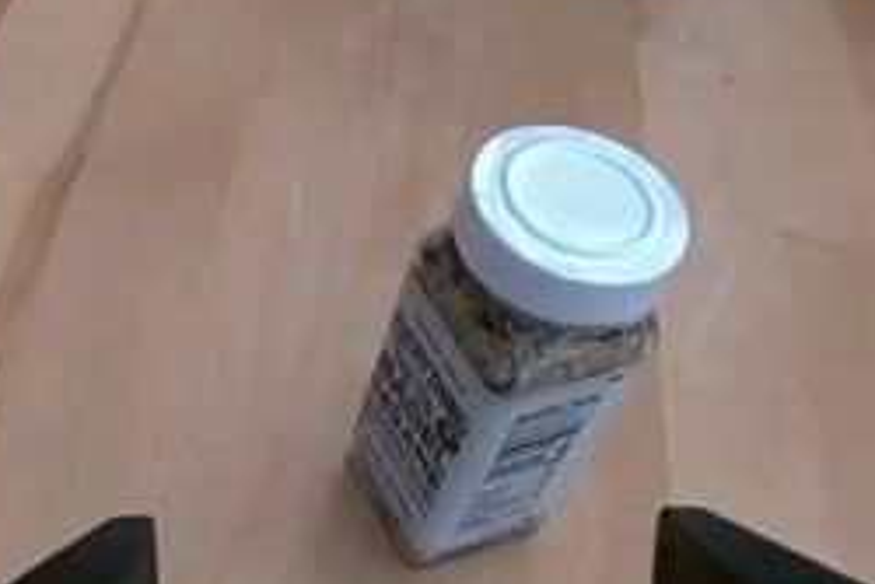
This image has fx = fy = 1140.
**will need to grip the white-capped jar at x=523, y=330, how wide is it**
52 mm

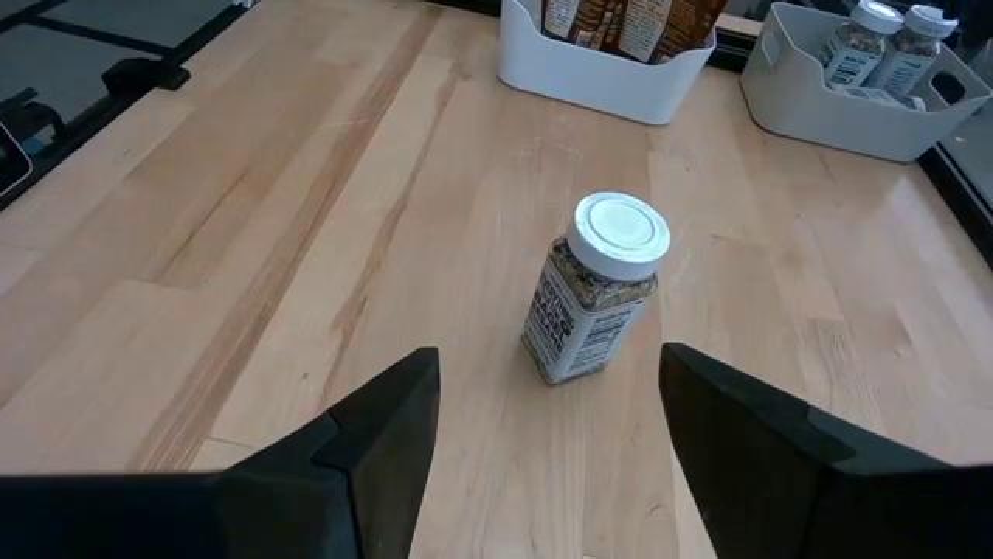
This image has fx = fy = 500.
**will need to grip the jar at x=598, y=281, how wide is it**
52 mm

